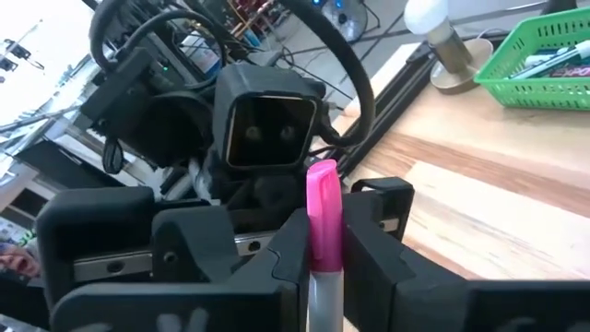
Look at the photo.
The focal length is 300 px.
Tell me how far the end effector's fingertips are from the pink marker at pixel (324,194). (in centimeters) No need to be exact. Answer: approx. 2 centimeters
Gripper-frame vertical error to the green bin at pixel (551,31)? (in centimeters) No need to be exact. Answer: 8 centimeters up
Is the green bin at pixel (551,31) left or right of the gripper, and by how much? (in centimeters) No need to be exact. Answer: 31 centimeters right
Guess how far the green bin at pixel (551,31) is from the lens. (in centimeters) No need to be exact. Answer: approx. 37 centimeters
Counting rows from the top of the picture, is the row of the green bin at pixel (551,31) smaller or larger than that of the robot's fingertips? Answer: smaller
